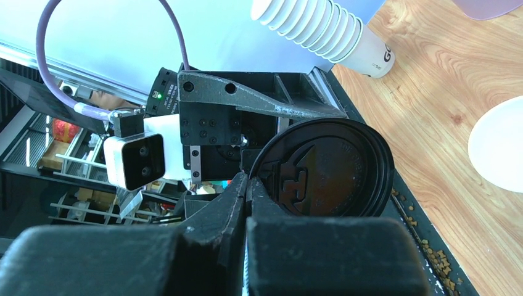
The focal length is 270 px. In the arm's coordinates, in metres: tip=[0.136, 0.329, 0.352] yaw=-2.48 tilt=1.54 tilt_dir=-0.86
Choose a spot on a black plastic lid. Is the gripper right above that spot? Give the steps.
Black plastic lid: at (324, 166)
Going straight down, the gripper lands at: (301, 195)
Gap right in the picture ≈ 0.018 m
Gap up in the picture ≈ 0.013 m
Picture right, in the arm's axes = (cos(yaw), sin(yaw)) = (cos(-2.48), sin(-2.48)) = (-0.789, -0.614)
Picture up, in the arm's axes = (-sin(yaw), cos(yaw)) = (0.614, -0.789)
Move = gap right · picture right + gap up · picture up = 0.018 · (-0.789, -0.614) + 0.013 · (0.614, -0.789) = (-0.006, -0.021) m
New position = tip + move = (0.136, 0.329) + (-0.006, -0.021) = (0.130, 0.308) m
Distance to move = √((-0.006)² + (-0.021)²) = 0.022 m
Lined up (within 0.02 m)? 0.022 ≥ 0.02, so no
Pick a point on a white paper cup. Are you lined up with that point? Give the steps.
White paper cup: at (371, 58)
Going straight down, the gripper lands at: (301, 195)
Gap right in the picture ≈ -0.025 m (measured parallel to the ground, though from here the point appears right of the landing spot)
Gap up in the picture ≈ 0.346 m
Picture right, in the arm's axes = (cos(yaw), sin(yaw)) = (cos(-2.48), sin(-2.48)) = (-0.789, -0.614)
Picture up, in the arm's axes = (-sin(yaw), cos(yaw)) = (0.614, -0.789)
Move = gap right · picture right + gap up · picture up = -0.025 · (-0.789, -0.614) + 0.346 · (0.614, -0.789) = (0.232, -0.258) m
New position = tip + move = (0.136, 0.329) + (0.232, -0.258) = (0.368, 0.071) m
Distance to move = √(0.232² + (-0.258)²) = 0.347 m
Lined up (within 0.02 m)? 0.347 ≥ 0.02, so no
